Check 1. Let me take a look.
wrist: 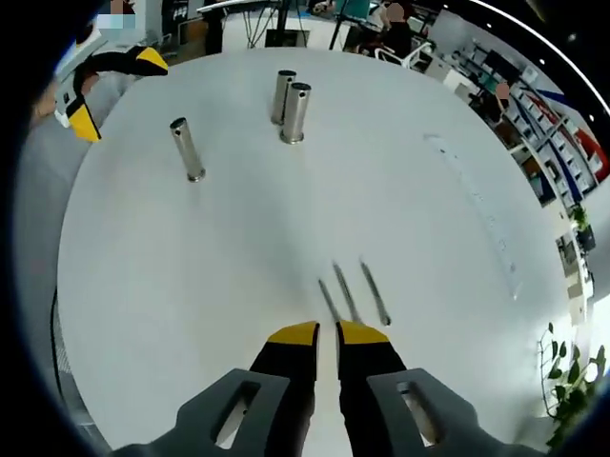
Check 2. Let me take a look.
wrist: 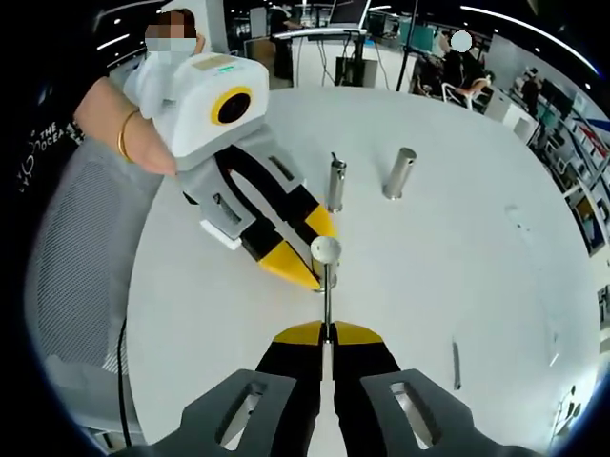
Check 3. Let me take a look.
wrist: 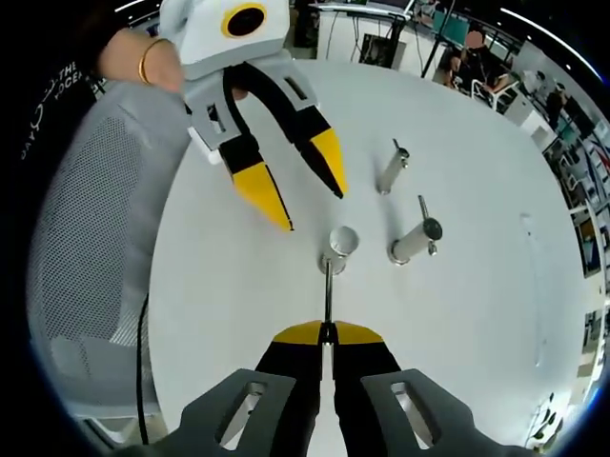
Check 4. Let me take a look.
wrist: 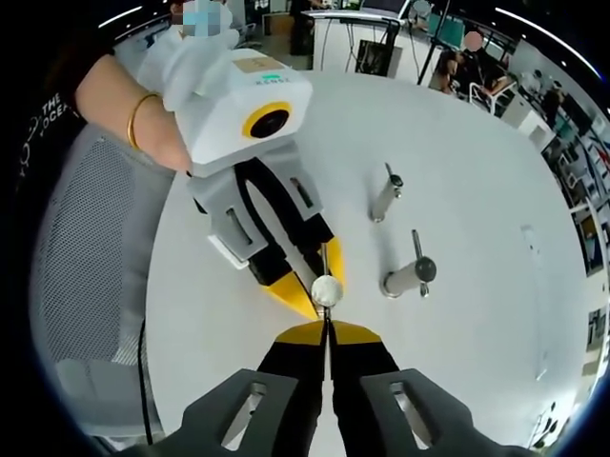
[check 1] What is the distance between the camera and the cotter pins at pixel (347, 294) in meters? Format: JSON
{"result_m": 0.139}

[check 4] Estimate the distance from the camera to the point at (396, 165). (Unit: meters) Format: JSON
{"result_m": 0.247}

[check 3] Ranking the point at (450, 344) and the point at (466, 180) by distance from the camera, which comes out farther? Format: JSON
{"result": "point at (466, 180)"}

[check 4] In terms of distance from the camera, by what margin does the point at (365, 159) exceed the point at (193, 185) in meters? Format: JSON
{"result_m": 0.143}

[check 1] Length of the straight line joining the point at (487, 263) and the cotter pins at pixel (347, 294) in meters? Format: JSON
{"result_m": 0.195}

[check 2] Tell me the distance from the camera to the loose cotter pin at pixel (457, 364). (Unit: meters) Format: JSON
{"result_m": 0.129}

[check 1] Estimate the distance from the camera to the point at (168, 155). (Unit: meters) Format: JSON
{"result_m": 0.159}

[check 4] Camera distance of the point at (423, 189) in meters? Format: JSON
{"result_m": 0.232}

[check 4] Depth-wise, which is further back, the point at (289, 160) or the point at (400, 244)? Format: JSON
{"result": "point at (400, 244)"}

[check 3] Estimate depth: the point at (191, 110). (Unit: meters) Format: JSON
{"result_m": 0.094}

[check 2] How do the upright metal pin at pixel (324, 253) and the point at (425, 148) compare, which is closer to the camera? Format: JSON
{"result": "upright metal pin at pixel (324, 253)"}

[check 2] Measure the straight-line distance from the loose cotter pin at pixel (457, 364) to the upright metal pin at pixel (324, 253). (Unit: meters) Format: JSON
{"result_m": 0.176}

